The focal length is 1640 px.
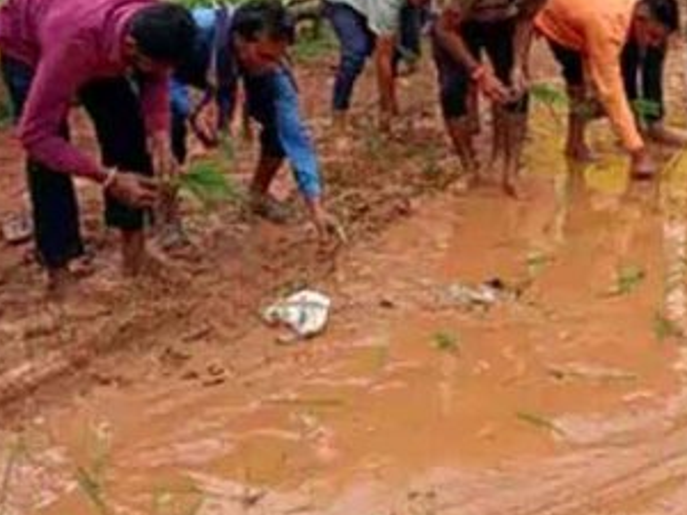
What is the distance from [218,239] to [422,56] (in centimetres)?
377

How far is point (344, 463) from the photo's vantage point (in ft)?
14.5

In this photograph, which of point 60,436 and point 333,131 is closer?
point 60,436

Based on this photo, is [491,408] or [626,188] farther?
[626,188]

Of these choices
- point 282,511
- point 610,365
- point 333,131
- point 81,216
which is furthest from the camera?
point 333,131

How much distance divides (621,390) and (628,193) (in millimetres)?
2385

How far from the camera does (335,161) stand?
25.0 feet

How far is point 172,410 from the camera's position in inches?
189

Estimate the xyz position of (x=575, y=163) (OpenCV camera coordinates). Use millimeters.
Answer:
(1081, -438, 7597)

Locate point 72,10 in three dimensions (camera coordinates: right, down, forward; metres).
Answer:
(-0.86, -0.79, 5.31)

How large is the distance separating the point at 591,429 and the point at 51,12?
7.34 ft

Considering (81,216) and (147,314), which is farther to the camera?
(81,216)

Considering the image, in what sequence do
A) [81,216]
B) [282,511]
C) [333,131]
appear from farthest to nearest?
[333,131] → [81,216] → [282,511]

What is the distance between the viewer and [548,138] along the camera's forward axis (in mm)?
8126

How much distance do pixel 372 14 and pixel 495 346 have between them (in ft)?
9.97

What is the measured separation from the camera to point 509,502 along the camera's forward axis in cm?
415

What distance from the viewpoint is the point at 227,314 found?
220 inches

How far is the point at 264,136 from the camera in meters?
6.31

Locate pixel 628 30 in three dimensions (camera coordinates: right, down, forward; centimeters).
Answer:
(123, -98, 704)

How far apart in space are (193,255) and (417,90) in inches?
134

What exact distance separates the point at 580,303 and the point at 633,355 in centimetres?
55

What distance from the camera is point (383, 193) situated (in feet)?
23.2

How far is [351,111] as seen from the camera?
8.72 metres
